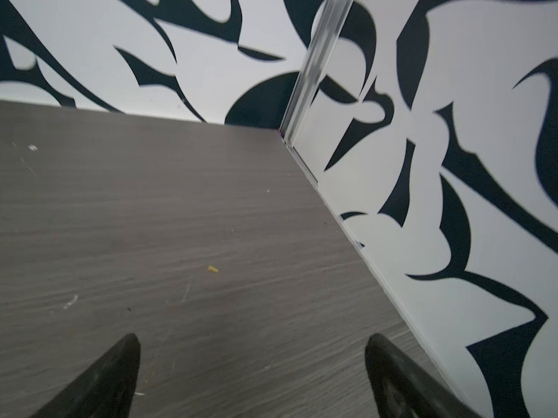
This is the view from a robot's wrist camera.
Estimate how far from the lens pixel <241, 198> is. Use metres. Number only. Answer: 0.339
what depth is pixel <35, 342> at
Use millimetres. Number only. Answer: 151
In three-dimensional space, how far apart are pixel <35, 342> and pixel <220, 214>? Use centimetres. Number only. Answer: 20.0
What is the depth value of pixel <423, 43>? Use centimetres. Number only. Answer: 33.5
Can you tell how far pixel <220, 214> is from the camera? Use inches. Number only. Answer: 11.9
